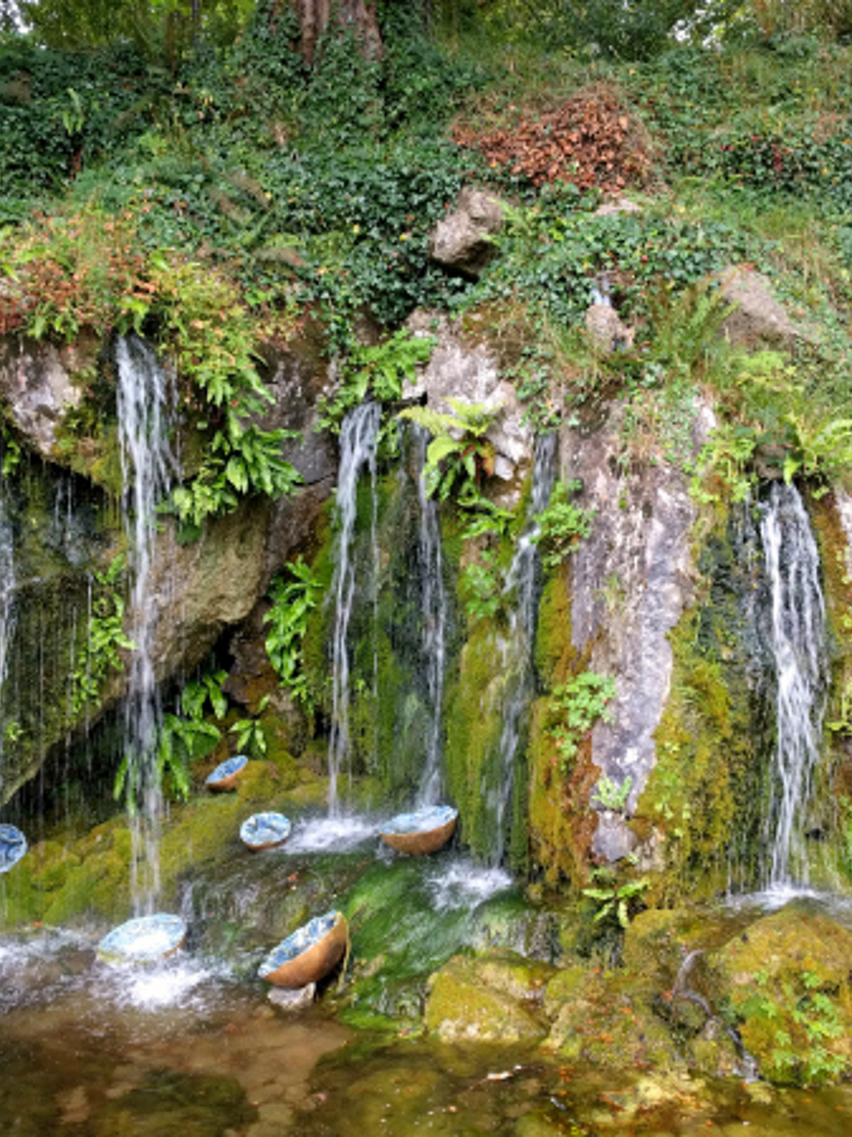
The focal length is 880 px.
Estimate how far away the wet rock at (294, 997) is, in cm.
570.7
